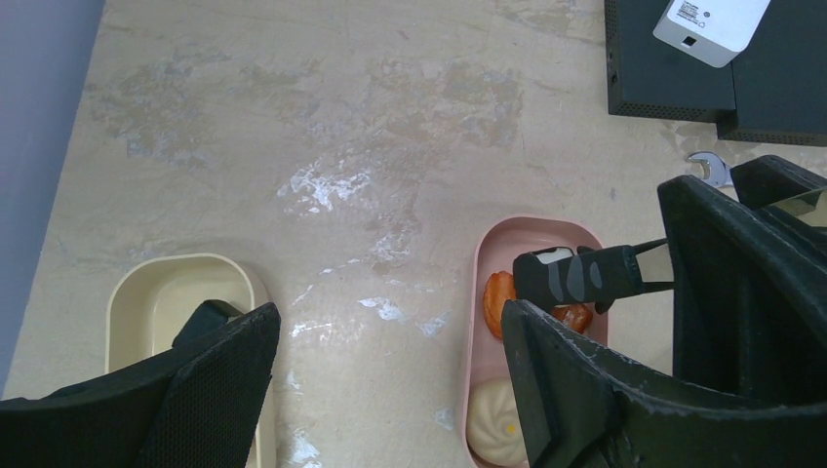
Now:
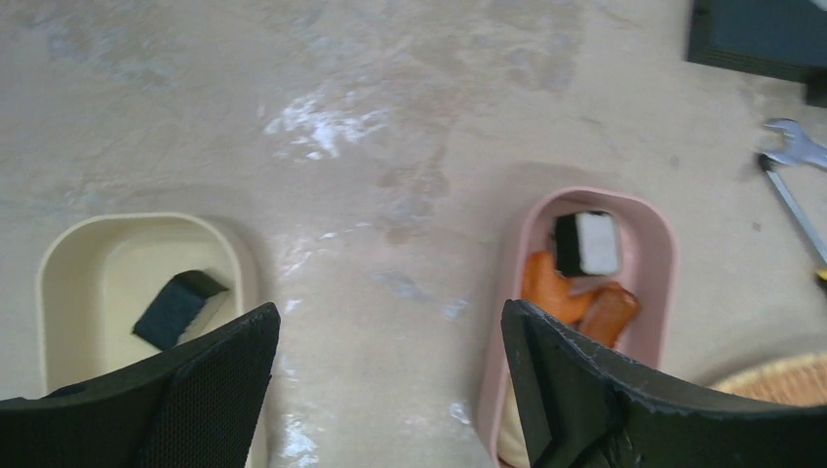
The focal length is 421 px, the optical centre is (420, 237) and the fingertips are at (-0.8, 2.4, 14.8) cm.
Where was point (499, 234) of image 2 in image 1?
[466, 262]
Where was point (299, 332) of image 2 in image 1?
[303, 352]
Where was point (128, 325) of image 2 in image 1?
[168, 342]
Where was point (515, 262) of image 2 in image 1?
[472, 282]
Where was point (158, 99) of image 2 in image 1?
[199, 178]
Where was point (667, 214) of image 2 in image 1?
[612, 238]
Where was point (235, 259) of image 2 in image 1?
[251, 286]
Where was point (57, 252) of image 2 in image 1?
[123, 287]
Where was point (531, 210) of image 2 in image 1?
[482, 237]
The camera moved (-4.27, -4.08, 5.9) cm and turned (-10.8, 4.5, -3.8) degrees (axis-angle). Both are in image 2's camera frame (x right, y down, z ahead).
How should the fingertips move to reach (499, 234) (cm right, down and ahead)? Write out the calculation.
In image 1: (466, 262)
Lens distortion: small
With the camera's turn undone = (466, 262) rotated by (10.8, -4.5, 3.8) degrees = (434, 184)
Shift in x = 434 - 499 = -65 px
Pixels from centre = 434 - 420 = 14 px
Depth = (focal length × move right - pixels from centre × move ahead) / shift = (421 × (-4.27) - 14 × 5.9) / (-65) = (-1797.67 - 82.6) / (-65) = -1880.27 / (-65) = 28.9 cm
Right of the camera = (x - centre x) × depth / focal length = (499 - 420) × 28.9 / 421 = 5.4 cm
Down from the camera = (y - centre y) × depth / focal length = (234 - 237) × 28.9 / 421 = -0.2 cm
From the fingertips = (right, down, depth) - fingertips = (5.4, -0.2, 28.9) - (-0.8, 2.4, 14.8) = (6.2, -2.6, 14.1) cm
Between the fingers? no
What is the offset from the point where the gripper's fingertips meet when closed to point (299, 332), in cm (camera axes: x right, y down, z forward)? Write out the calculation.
In image 1: (303, 352)
Lens distortion: small
With the camera's turn undone = (303, 352) rotated by (10.8, -4.5, 3.8) degrees = (266, 263)
Shift in y = 263 - 332 = -69 px
Pixels from centre = 263 - 237 = 26 px
Depth = (focal length × move down - pixels from centre × move ahead) / shift = (421 × (-4.08) - 26 × 5.9) / (-69) = (-1717.68 - 153.4) / (-69) = -1871.08 / (-69) = 27.1 cm
Right of the camera = (x - centre x) × depth / focal length = (299 - 420) × 27.1 / 421 = -7.8 cm
Down from the camera = (y - centre y) × depth / focal length = (332 - 237) × 27.1 / 421 = 6.1 cm
From the fingertips = (right, down, depth) - fingertips = (-7.8, 6.1, 27.1) - (-0.8, 2.4, 14.8) = (-7.0, 3.7, 12.3) cm
Between the fingers? no
